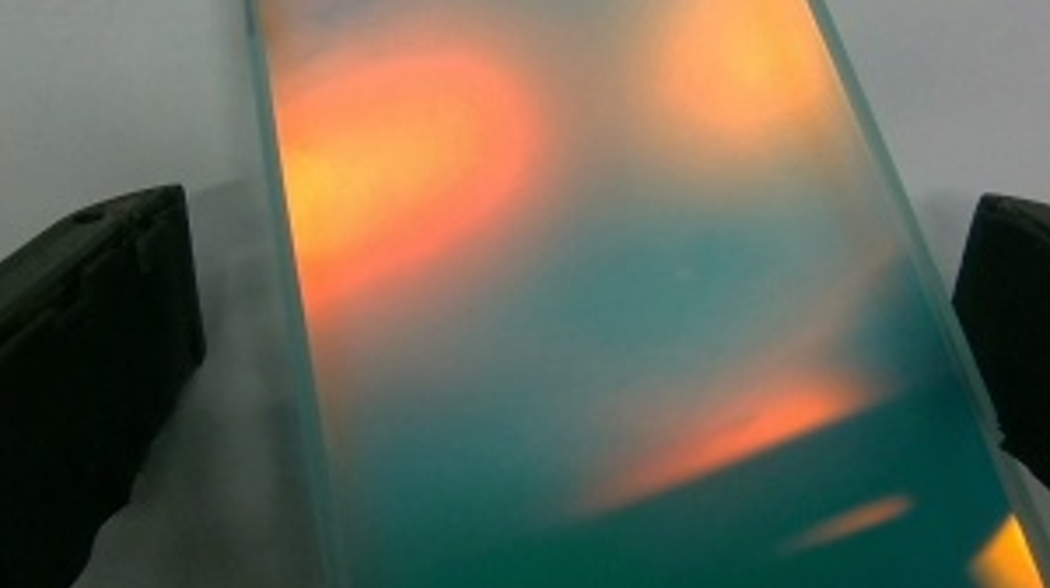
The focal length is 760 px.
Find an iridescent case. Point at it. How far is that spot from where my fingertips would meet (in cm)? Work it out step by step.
Where the fingertips would meet: pixel (568, 206), depth ≈ 11.2 cm
Iridescent case: pixel (645, 404), depth ≈ 7.9 cm
Forward = object depth - fingertip depth = 7.9 - 11.2 = -3.3 cm
Right of the fingertips ≈ 0.5 cm
Down from the fingertips ≈ 2.0 cm
Distance = √(forward² + right² + down²) = √((-3.3)² + 0.5² + 2.0²) = 3.9 cm
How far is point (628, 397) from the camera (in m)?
0.080
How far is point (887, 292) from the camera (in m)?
0.083
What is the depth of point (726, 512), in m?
0.076
